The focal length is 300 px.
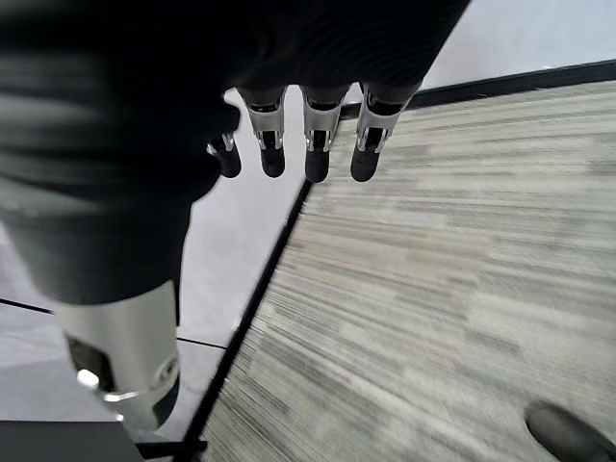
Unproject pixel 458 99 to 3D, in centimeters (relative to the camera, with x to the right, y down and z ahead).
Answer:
(44.6, -39.8, 82.5)

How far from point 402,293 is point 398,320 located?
0.209ft

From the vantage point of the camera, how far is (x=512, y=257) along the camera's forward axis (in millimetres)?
606

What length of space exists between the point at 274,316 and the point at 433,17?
2.892 ft

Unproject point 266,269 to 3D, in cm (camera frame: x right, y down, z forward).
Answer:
(-8.8, 7.2, 96.4)

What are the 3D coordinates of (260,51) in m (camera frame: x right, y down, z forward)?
(-0.007, -0.042, 0.066)

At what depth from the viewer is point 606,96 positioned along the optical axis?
62.0 cm

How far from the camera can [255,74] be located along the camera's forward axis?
0.262 feet

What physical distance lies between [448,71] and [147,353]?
93.1cm

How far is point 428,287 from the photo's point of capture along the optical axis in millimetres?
676

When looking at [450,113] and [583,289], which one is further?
[450,113]

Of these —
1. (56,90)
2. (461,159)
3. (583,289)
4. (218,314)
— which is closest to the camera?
(56,90)

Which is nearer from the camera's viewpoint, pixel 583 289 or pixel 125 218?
pixel 125 218

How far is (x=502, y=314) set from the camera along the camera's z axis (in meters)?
0.574

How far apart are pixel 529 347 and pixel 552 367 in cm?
4.0

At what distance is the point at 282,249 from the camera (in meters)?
1.000

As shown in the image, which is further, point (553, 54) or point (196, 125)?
point (553, 54)

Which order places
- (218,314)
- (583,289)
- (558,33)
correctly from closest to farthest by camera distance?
(583,289), (558,33), (218,314)

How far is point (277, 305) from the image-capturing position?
3.010ft

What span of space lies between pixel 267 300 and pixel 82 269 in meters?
0.904

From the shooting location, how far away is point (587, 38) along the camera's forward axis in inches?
22.37

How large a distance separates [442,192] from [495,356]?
0.387 meters

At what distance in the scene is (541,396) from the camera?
19.45 inches
